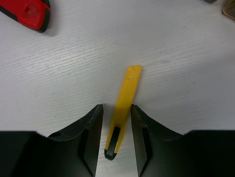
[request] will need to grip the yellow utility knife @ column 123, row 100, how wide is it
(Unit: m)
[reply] I'd say 0.015 m.
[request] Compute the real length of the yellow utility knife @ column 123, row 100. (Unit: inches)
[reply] I'd say 3.8 in.
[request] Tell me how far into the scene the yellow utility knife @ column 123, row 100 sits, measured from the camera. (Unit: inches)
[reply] About 5.6 in.
